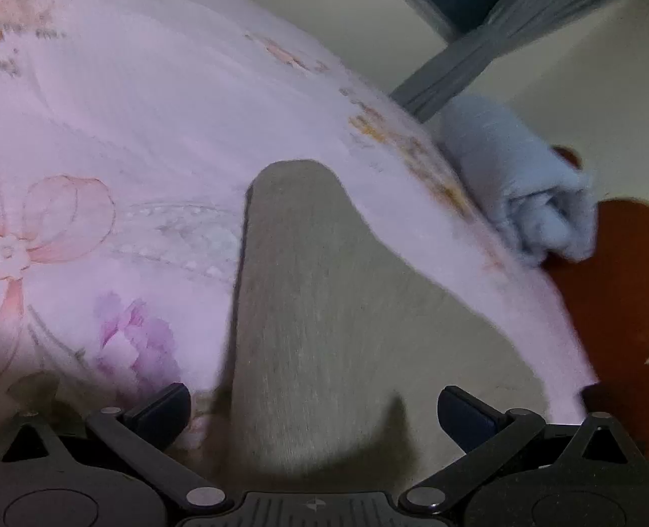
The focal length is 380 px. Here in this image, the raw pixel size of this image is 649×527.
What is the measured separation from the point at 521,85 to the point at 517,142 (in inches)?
43.44

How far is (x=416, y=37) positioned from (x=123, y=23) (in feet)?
5.199

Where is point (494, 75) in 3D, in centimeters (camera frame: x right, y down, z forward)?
(87.0, -98.4, 162.1)

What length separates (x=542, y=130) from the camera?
1.502m

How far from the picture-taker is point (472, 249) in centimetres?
58.0

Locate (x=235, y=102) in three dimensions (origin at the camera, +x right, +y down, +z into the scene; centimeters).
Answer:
(-7.5, -14.0, 29.6)

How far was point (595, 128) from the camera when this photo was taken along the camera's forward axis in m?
1.270

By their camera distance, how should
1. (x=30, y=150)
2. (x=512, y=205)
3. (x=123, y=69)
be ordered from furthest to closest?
(x=512, y=205)
(x=123, y=69)
(x=30, y=150)

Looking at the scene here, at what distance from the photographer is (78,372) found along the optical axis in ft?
0.307

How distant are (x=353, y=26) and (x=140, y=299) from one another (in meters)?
1.664

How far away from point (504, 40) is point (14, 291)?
1.929m

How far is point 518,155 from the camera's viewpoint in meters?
0.891

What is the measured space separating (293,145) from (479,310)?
0.276 meters

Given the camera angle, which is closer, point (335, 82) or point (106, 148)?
point (106, 148)

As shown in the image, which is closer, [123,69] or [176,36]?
[123,69]

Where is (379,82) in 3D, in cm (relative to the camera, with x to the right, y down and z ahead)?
(26.0, -86.4, 162.8)

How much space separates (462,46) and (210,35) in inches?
59.90

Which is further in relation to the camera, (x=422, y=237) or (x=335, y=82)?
(x=335, y=82)

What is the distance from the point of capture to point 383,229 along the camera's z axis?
336mm

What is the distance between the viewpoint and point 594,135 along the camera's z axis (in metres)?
1.263

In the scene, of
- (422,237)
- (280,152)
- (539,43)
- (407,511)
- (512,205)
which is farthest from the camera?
(539,43)

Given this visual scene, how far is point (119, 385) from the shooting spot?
10.3cm

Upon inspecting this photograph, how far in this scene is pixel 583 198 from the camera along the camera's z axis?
86.9 centimetres
